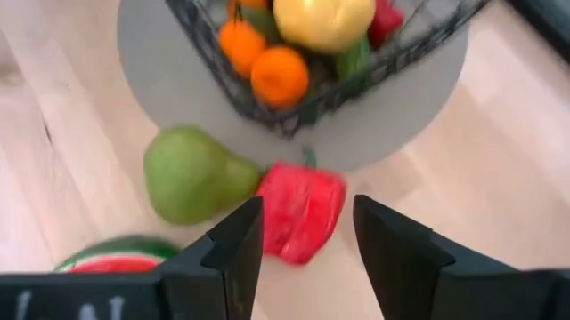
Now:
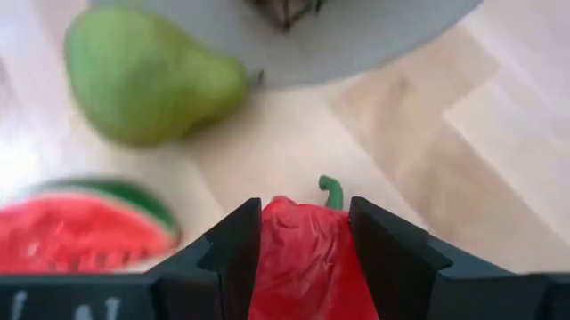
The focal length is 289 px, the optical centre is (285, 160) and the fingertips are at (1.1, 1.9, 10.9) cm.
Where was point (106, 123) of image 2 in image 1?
[172, 215]
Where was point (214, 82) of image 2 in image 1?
[241, 179]
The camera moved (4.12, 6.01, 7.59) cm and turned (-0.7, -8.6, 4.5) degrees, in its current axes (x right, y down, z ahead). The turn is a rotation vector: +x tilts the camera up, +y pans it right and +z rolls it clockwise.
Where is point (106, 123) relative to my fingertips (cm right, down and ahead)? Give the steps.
In image 1: (172, 215)
Lens distortion: small
With the camera's turn undone = (172, 215) rotated by (0.7, 8.6, -4.5) degrees = (224, 216)
Parallax in x = 224 − 106 = 118 px
Pixels from centre = 224 − 285 = -61 px
Depth = (focal length × move right − pixels from centre × move ahead) ÷ parallax = (289 × 4.12 − (-61) × 7.59) ÷ 118 = (1190.68 − (-462.99)) ÷ 118 = 1653.67 ÷ 118 = 14.0 cm
Right of the camera = (x − centre x) × depth ÷ focal length = (106 − 285) × 14.0 ÷ 289 = -8.7 cm
Down from the camera = (y − centre y) × depth ÷ focal length = (123 − 160) × 14.0 ÷ 289 = -1.8 cm
Offset = (right, down, depth) − fingertips = (-8.7, -1.8, 14.0) − (1.1, 1.9, 10.9) = (-9.8, -3.7, 3.1) cm
Between the fingers? no
